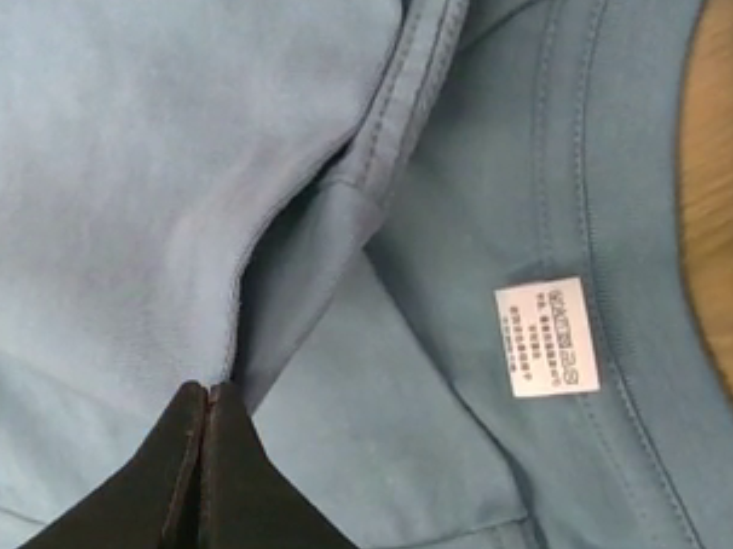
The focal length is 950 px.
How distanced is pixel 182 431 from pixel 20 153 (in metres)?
0.17

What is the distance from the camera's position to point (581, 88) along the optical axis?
21.0 centimetres

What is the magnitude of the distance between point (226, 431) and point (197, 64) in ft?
0.45

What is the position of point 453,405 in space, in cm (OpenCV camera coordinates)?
(2.1, 3.2, 23.9)

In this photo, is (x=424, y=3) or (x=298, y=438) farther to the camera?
(x=298, y=438)

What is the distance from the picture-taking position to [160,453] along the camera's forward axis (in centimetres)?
11.2

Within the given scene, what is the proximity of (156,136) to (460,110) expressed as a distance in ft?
0.25

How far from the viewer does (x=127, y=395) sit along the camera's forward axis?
23.2 centimetres

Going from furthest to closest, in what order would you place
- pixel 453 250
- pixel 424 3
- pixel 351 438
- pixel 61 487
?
1. pixel 61 487
2. pixel 351 438
3. pixel 453 250
4. pixel 424 3

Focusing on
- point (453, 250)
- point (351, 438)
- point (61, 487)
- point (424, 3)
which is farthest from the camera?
point (61, 487)

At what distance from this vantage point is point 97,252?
0.24 m

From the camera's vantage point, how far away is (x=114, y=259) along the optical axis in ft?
0.79

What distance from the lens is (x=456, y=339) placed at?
23.5 centimetres

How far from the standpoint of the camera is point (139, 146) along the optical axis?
24.1 centimetres

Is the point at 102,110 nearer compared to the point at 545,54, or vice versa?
the point at 545,54

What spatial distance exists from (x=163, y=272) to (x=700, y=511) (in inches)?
5.32

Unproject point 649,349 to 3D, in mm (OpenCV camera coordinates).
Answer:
(61, 16, 217)

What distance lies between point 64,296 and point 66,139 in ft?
0.14

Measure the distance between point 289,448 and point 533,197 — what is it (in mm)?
98

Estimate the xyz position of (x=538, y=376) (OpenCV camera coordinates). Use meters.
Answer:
(0.039, 0.023, 0.226)

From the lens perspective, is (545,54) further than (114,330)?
No

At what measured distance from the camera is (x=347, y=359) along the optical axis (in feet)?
0.82

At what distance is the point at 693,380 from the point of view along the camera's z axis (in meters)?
0.21
